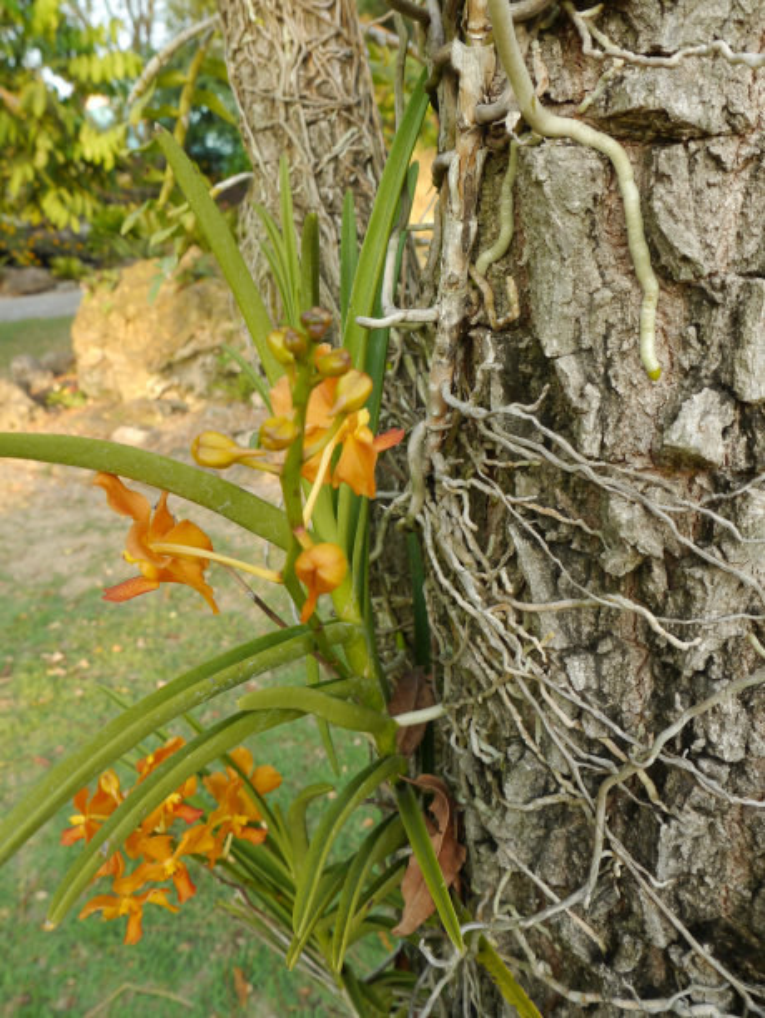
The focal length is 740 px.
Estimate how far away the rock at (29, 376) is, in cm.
489.1
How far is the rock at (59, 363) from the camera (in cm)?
526.2
